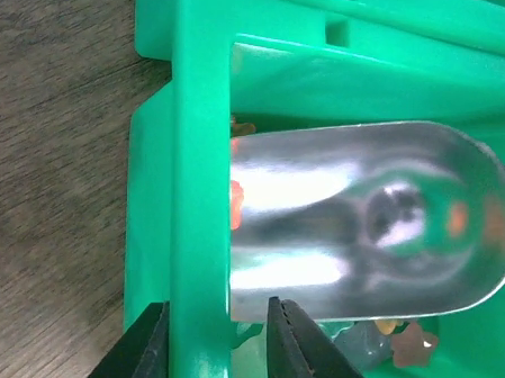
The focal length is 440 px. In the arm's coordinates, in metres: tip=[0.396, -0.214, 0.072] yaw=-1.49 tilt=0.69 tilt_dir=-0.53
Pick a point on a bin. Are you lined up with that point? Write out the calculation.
Bin: at (194, 119)
Spot straight below the gripper: (224, 327)
Error right in the picture: about -0.011 m
Error up in the picture: about 0.042 m
Picture right, in the arm's axes = (cos(yaw), sin(yaw)) = (cos(-1.49), sin(-1.49)) = (0.081, -0.997)
Picture up, in the arm's axes = (-sin(yaw), cos(yaw)) = (0.997, 0.081)
Move = error right * picture right + error up * picture up = -0.011 * (0.081, -0.997) + 0.042 * (0.997, 0.081) = (0.041, 0.014) m
Goal = tip + move = (0.396, -0.214) + (0.041, 0.014) = (0.437, -0.200) m
Distance to move = sqrt(0.041^2 + 0.014^2) = 0.043 m
Lined up (within 0.02 m)? 0.043 >= 0.02, so no
